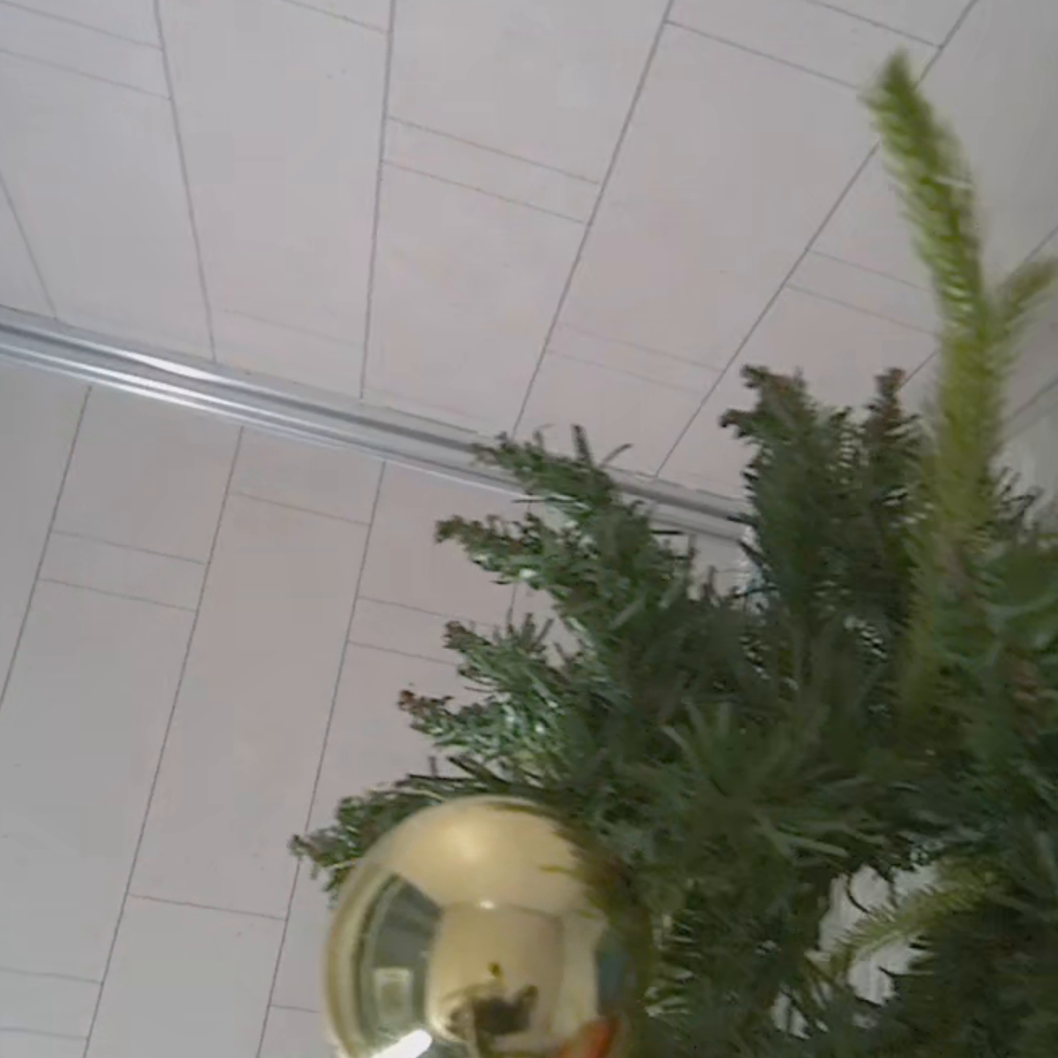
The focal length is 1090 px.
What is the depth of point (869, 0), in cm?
49.8
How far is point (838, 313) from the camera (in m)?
0.715
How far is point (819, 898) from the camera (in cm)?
23.0
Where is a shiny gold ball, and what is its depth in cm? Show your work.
Pixel: (479, 961)
Endpoints: (328, 1000), (625, 936)
Span in the image = sqrt((625 - 328)**2 + (1000 - 936)**2) = 304 px
Actual span ~ 5.0 cm
Distance = focal length * actual span / span in the image = 1090 * 5.0 / 304 = 17.9 cm
